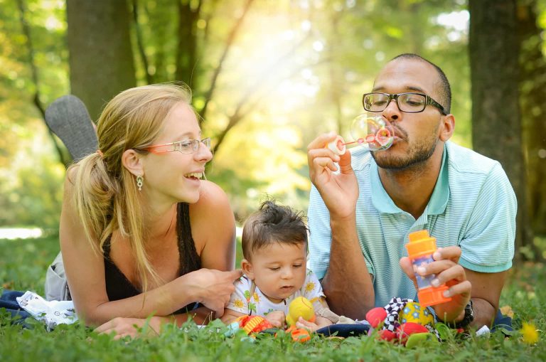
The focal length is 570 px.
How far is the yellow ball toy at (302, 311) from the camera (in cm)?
321.9
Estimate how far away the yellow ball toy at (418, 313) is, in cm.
300.4
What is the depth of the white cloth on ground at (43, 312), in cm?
357.2
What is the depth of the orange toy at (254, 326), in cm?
313.3
